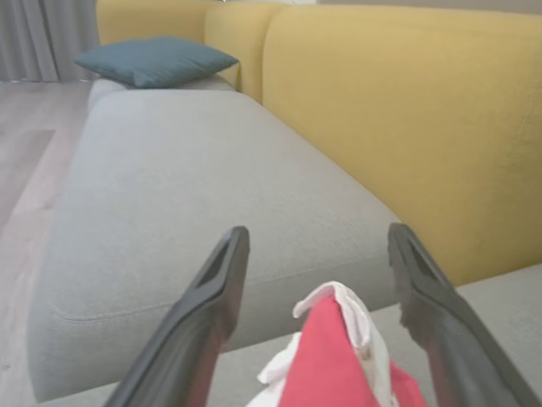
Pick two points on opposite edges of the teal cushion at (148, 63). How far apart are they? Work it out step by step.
Physical span: about 54.5 cm
Opposite edges: (91, 70), (228, 55)
Span in the image = sqrt((228 - 91)^2 + (70 - 55)^2) = 138 px
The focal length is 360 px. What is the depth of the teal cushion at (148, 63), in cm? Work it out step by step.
Distance from the camera = focal length * physical span / span in the image = 360 * 54.5 / 138 = 142.2 cm
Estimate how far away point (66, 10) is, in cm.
269.4
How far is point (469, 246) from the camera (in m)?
0.572
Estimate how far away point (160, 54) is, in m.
1.377
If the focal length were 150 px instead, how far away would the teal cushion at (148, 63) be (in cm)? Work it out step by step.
Distance from the camera = focal length * physical span / span in the image = 150 * 54.5 / 138 = 59.2 cm
